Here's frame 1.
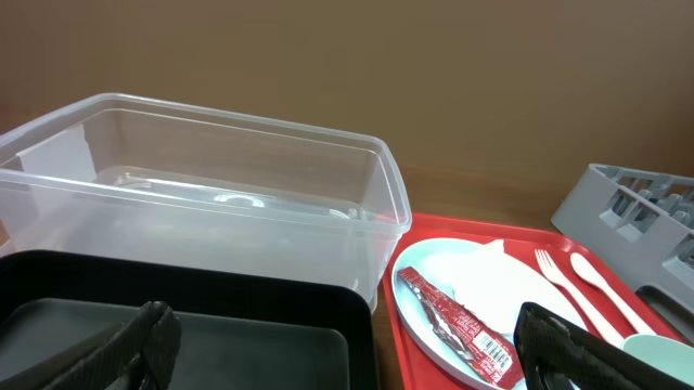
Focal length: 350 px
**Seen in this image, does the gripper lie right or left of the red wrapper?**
left

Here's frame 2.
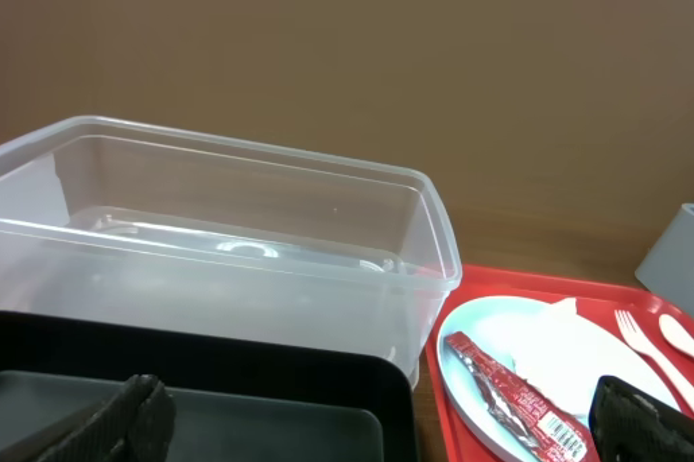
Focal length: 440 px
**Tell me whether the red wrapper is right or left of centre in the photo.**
right

